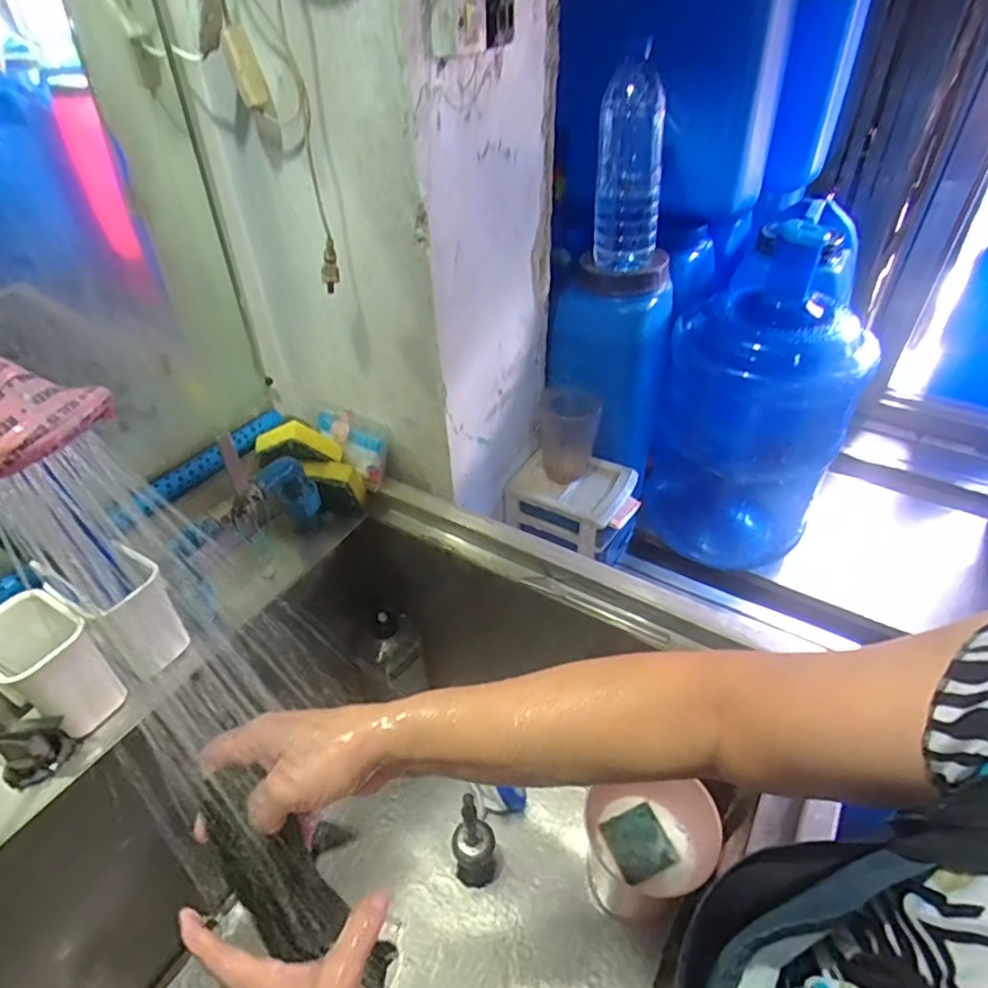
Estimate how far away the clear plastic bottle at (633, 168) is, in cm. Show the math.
Endpoints: (644, 39), (630, 272)
True size ~ 28.2 cm
Size in pixels = sqrt((644 - 630)**2 + (272 - 39)**2) = 233 px
Focal length ~ 610 px
Depth = focal length * true size / size in pixels = 610 * 28.2 / 233 = 73.8 cm
